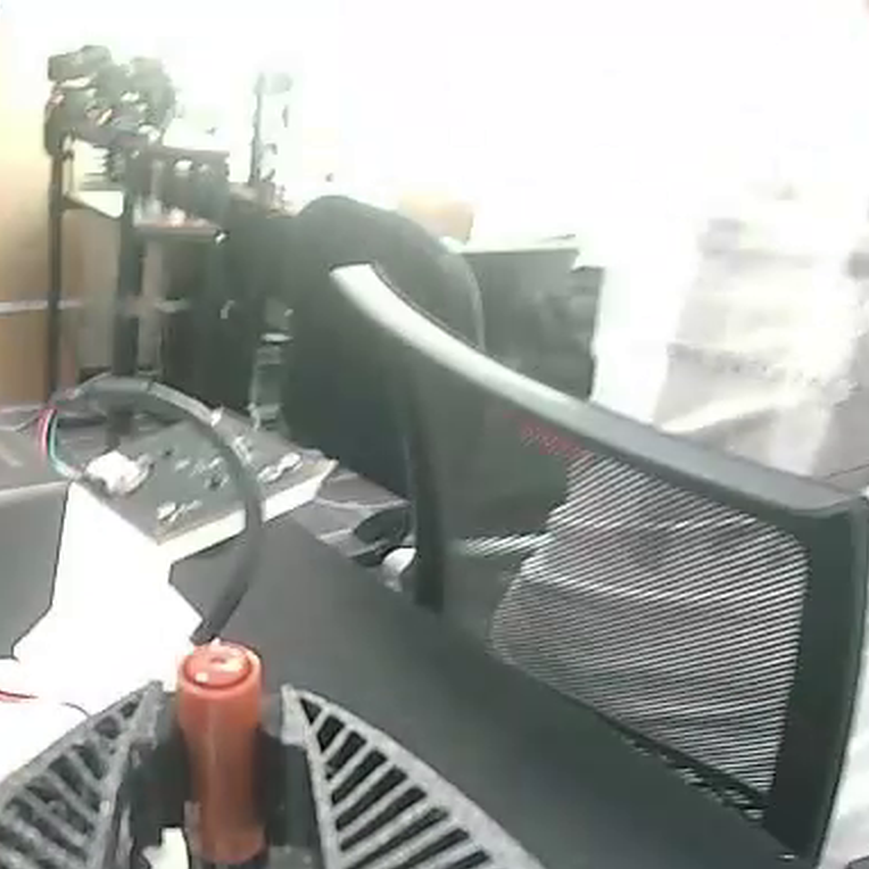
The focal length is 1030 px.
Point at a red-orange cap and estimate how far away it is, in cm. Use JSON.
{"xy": [221, 785], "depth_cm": 12.8}
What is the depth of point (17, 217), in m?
2.536
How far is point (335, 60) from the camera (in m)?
2.495
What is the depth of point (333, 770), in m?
0.113
